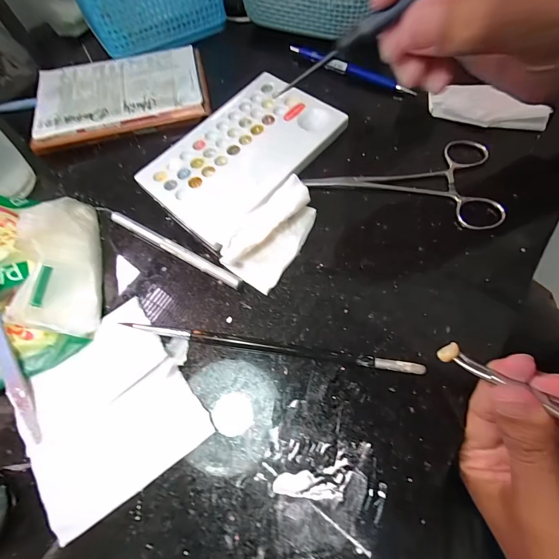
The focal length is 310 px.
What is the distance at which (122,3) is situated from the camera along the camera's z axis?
10.73 inches

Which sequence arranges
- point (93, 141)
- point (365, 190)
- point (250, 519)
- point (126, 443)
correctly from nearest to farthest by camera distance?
point (250, 519), point (126, 443), point (365, 190), point (93, 141)

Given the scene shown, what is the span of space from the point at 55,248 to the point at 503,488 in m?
0.281

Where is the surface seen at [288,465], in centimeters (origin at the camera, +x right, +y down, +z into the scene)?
(0.5, 10.1, 16.7)

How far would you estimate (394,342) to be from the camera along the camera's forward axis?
18.8 cm

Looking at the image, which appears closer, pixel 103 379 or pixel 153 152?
pixel 103 379

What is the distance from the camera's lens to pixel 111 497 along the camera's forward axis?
16.7 cm

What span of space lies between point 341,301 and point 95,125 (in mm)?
253

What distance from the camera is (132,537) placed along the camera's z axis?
0.159 m

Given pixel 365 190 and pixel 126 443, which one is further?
pixel 365 190

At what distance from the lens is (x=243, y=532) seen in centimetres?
15.7

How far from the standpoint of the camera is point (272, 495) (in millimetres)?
162

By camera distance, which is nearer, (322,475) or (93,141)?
(322,475)

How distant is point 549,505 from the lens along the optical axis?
0.123 m

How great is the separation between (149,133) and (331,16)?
0.711ft

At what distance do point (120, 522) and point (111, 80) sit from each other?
1.118ft

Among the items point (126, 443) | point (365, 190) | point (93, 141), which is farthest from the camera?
point (93, 141)

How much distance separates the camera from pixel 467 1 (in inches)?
4.33

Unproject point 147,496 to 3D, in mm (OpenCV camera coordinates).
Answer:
(-71, 117, 166)

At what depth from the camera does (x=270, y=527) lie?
0.514 ft

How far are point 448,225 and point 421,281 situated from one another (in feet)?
0.160

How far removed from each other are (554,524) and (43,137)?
0.401 meters

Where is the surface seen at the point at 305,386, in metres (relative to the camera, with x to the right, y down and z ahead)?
(0.015, 0.063, 0.183)
